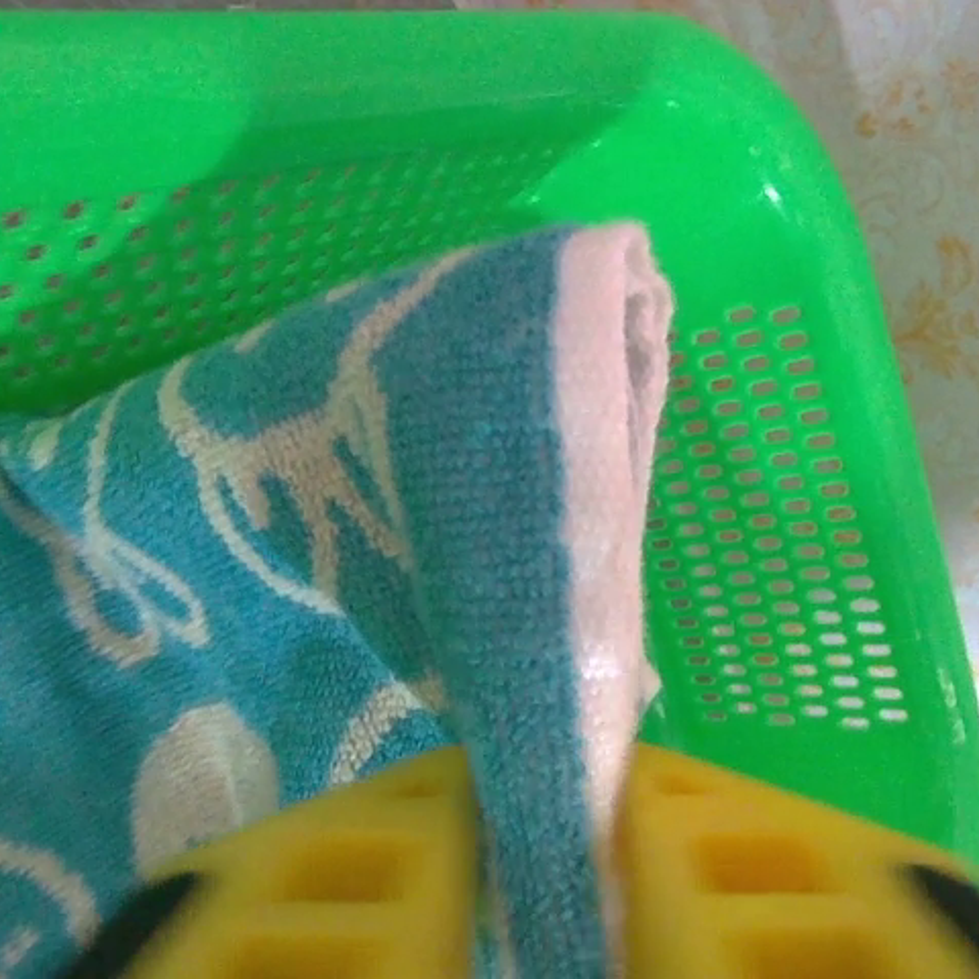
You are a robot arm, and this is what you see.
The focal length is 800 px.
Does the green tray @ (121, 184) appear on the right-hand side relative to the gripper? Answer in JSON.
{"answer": false}

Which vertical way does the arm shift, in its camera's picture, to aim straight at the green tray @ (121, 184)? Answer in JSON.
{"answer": "up"}

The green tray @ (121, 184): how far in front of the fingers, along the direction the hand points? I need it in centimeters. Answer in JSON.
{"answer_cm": 4.5}

